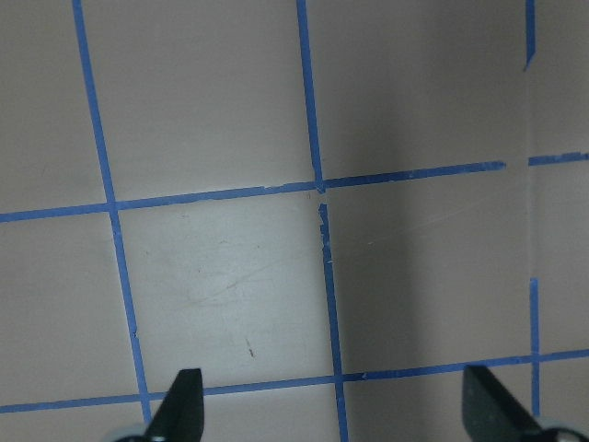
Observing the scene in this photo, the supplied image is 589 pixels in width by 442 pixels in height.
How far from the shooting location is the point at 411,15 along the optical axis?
45.1cm

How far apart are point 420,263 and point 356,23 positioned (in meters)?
0.275

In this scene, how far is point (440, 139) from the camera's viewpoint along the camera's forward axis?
47.6 cm

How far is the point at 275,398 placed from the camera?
537 mm

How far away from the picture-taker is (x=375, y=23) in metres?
0.453

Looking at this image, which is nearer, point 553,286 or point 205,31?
point 205,31

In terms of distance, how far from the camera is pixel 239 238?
49.8 cm

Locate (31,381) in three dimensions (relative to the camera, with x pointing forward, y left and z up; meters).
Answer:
(0.530, 0.334, -0.199)

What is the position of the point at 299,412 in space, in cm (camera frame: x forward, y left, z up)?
(54.1, 0.3, -24.0)

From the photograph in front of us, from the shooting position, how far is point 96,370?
528 millimetres

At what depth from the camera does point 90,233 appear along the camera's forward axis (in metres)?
0.495

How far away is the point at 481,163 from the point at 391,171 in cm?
10.1

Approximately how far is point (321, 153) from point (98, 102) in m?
0.248

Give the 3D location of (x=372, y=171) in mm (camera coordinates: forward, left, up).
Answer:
(483, -79, 55)

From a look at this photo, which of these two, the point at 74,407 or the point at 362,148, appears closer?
the point at 362,148

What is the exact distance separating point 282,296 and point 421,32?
13.03 inches

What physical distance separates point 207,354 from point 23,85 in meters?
0.366

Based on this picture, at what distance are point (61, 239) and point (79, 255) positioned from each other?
0.027 m

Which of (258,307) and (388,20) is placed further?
(258,307)

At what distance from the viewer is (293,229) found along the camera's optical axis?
0.496m

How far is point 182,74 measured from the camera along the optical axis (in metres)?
0.462
